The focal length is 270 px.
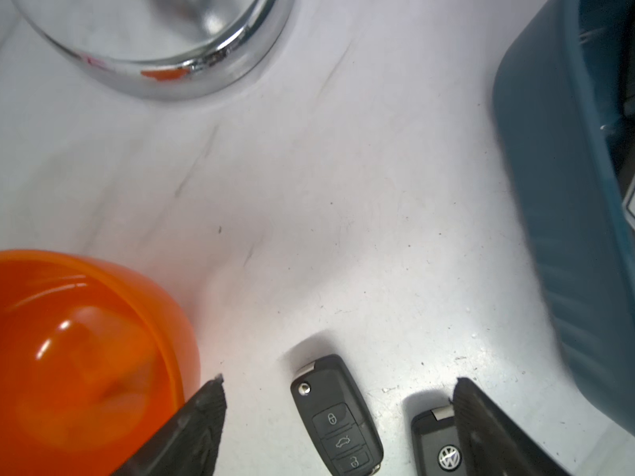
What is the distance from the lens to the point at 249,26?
13.7 cm

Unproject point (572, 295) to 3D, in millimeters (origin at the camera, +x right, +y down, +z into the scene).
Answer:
(126, 27, 125)

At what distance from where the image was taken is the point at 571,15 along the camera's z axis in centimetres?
9.1

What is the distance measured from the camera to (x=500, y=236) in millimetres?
156

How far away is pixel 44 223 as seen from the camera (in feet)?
0.507

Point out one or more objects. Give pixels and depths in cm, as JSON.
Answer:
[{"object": "car key", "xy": [336, 417], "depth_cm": 14.5}, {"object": "orange bowl", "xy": [42, 330], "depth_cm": 13.7}]

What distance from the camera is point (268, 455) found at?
16.1cm

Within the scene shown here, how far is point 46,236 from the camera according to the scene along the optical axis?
0.155m

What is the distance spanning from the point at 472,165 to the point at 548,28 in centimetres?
6.6

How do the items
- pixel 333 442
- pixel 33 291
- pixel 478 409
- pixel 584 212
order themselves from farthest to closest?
pixel 333 442
pixel 33 291
pixel 584 212
pixel 478 409

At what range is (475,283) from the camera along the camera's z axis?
0.516 ft

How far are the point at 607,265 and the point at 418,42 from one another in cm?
14.0

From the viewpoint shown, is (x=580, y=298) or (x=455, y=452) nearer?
(x=580, y=298)

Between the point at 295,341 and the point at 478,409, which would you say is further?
the point at 295,341

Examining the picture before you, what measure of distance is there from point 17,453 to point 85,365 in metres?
0.036

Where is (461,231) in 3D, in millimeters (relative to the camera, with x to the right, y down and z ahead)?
(87, -3, 156)

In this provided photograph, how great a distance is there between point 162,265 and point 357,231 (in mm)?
113

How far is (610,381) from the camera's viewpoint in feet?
0.383
